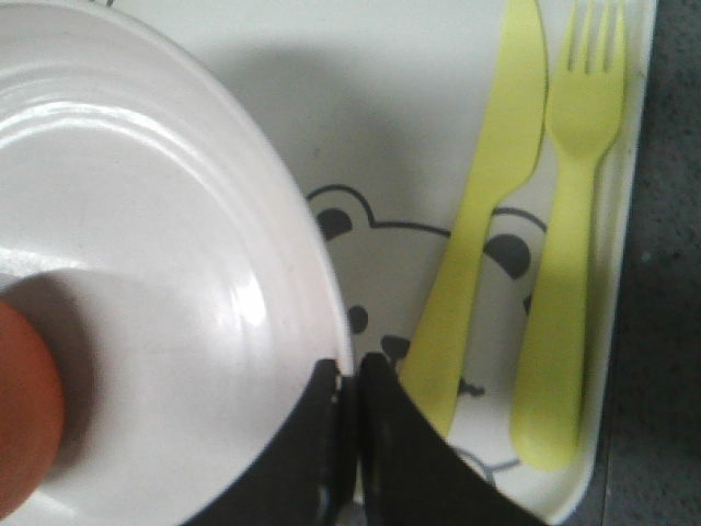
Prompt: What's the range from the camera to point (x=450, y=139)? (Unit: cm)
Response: 20.7 cm

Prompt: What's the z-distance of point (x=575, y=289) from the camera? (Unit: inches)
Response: 7.1 in

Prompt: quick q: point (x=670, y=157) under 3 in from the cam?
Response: No

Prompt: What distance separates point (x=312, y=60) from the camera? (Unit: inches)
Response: 8.9 in

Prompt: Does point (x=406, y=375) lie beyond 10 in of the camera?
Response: No

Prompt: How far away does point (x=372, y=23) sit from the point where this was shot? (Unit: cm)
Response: 22.1 cm

